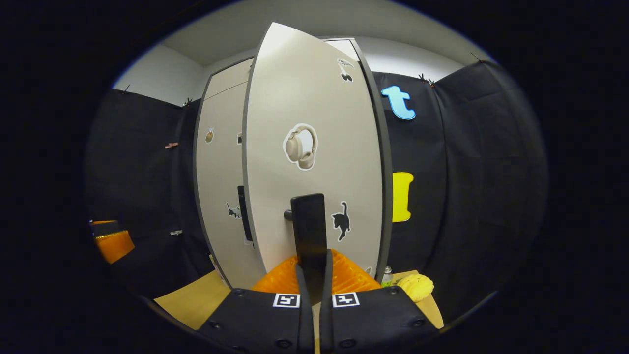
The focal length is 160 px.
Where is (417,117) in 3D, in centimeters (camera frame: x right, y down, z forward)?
(57.8, -40.9, 69.4)

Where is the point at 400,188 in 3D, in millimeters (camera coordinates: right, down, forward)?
(426, 41, 715)

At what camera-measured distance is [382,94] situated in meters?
0.712

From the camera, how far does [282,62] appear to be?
13.7 centimetres

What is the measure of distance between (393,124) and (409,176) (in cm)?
32.0

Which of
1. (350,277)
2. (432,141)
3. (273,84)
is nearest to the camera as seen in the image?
(350,277)

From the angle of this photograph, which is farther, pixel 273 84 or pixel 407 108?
pixel 407 108

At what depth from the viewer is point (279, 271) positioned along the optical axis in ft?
0.322

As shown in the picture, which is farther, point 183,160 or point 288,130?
point 183,160

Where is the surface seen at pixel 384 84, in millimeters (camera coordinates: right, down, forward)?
(411, -658, 719)

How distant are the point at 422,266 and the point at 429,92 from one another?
1273 mm

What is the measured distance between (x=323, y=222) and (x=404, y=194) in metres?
0.733

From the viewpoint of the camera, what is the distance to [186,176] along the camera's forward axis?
710 millimetres

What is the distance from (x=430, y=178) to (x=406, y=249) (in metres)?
0.468

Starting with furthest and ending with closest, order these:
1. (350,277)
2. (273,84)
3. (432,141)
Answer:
(432,141)
(273,84)
(350,277)

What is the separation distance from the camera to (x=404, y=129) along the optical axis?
2.317 feet

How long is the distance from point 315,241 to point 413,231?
827 mm

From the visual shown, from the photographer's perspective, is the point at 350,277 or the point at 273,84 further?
the point at 273,84

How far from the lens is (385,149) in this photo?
210mm

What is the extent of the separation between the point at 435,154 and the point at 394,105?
380 mm

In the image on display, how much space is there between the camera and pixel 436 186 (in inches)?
26.92

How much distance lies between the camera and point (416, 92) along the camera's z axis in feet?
2.278

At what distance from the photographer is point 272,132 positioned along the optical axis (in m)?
0.128
